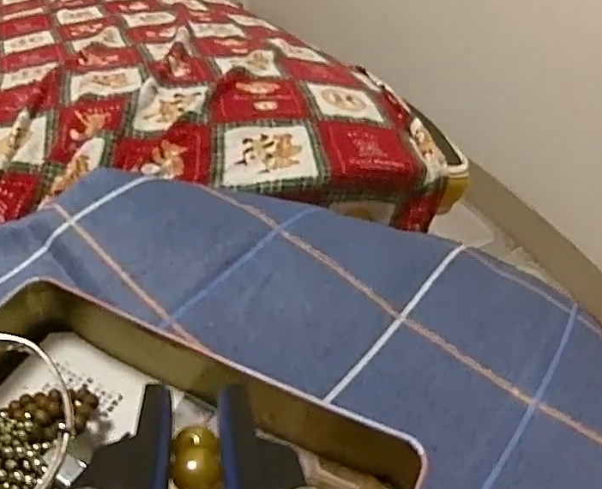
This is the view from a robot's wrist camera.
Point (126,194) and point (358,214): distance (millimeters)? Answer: 217 millimetres.
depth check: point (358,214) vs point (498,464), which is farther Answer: Point (358,214).
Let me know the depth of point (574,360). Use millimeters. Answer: 278 millimetres.
